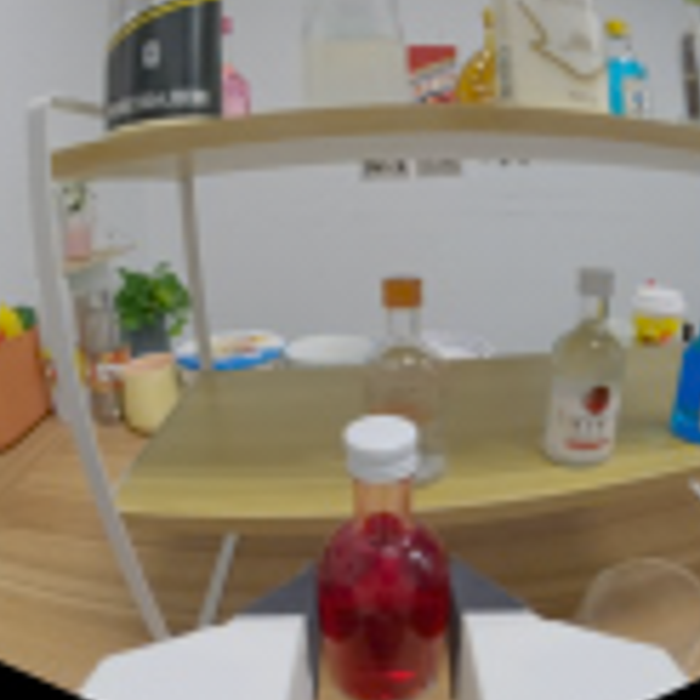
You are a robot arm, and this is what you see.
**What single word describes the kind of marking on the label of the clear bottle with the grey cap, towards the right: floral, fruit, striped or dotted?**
Fruit

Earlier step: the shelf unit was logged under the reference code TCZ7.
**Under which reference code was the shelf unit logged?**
Reference code TCZ7

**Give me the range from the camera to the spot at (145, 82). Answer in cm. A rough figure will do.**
~17 cm

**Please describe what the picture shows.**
A gripper holds a bottle of red contents with a white cap in front of a shelf unit bearing bottles and other containers.

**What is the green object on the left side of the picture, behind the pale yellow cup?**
It is a leafy green plant in a dark pot.

